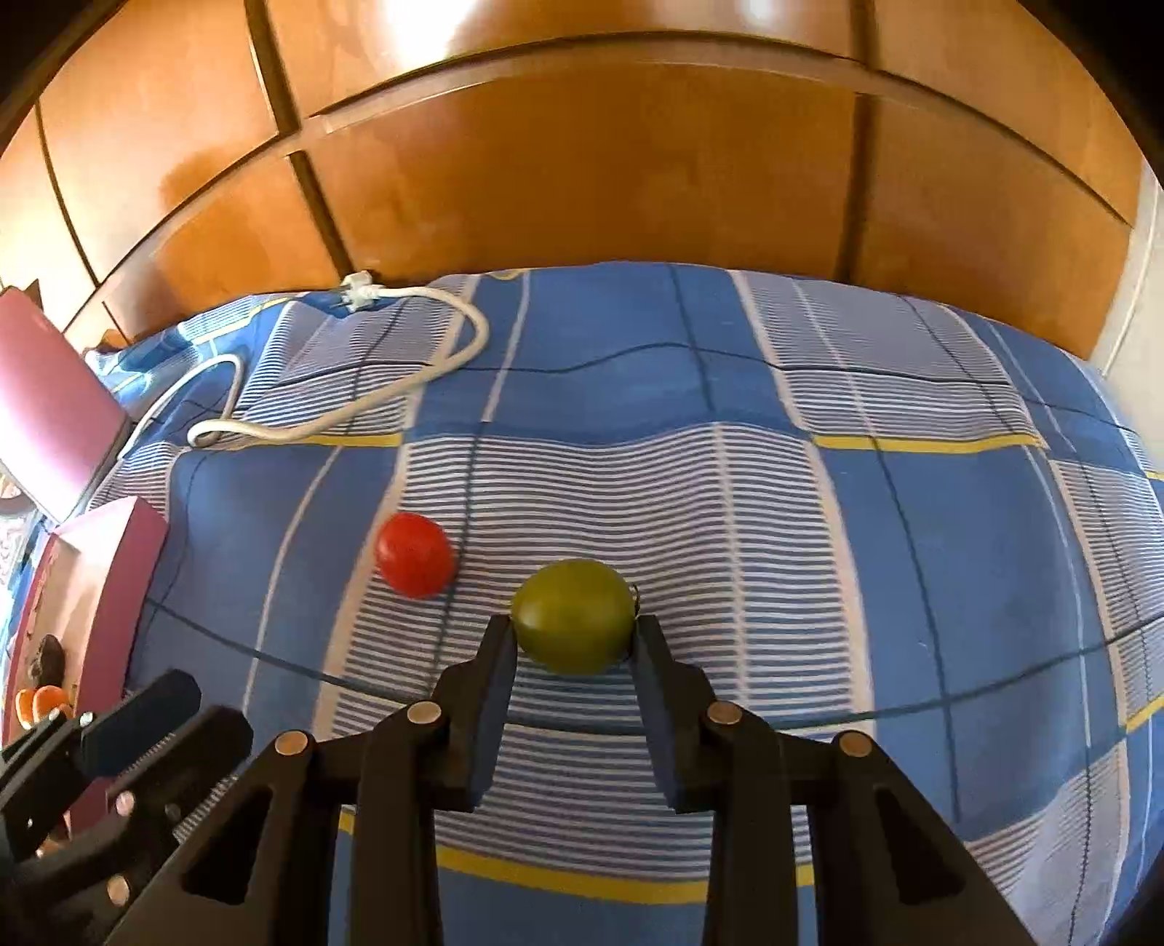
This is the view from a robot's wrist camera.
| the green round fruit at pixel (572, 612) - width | 3.2 cm |
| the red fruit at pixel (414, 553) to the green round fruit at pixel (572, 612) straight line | 5.6 cm |
